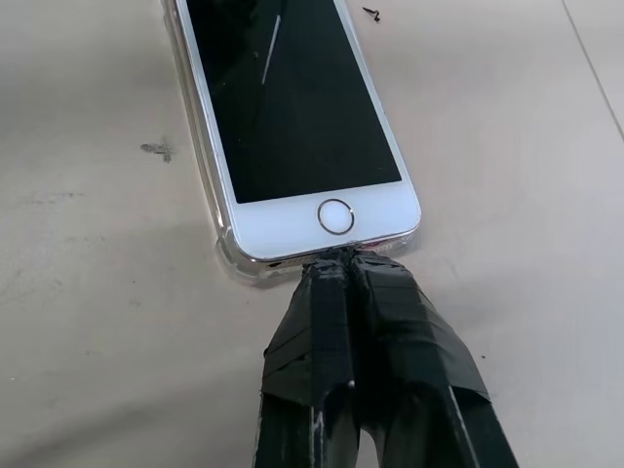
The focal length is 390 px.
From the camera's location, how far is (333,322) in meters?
0.064

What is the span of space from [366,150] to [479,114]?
59mm

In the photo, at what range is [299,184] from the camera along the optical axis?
107 millimetres

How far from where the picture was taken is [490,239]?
13.1 centimetres

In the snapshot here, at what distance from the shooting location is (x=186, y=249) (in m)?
0.101

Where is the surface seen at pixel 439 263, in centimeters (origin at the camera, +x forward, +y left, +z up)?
(12.2, -4.2, -1.0)

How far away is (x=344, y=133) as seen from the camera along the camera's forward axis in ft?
0.387

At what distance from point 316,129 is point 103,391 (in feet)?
0.288

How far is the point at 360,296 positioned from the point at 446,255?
60 millimetres

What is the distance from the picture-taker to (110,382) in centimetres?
8.7

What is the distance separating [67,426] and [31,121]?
7.6cm

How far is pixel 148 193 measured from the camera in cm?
10.3

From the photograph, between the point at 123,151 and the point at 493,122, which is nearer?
the point at 123,151

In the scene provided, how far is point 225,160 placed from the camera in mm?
104

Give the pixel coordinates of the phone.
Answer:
(292, 107)

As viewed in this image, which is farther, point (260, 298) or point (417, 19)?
point (417, 19)

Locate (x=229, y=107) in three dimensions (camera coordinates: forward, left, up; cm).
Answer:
(10.9, 2.2, 3.6)

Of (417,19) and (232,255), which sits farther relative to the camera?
(417,19)
